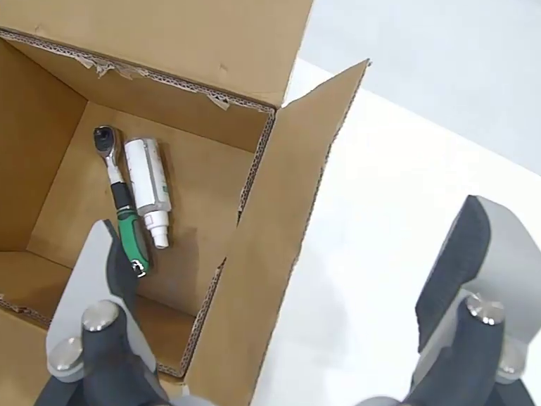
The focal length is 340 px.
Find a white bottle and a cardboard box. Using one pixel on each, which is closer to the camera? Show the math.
White bottle: at (143, 157), depth ≈ 41.0 cm
Cardboard box: at (171, 34), depth ≈ 29.6 cm
Comparison: 29.6 < 41.0
Closer: cardboard box
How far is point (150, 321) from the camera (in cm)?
35.3
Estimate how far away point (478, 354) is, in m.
0.07
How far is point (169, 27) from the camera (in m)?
0.30
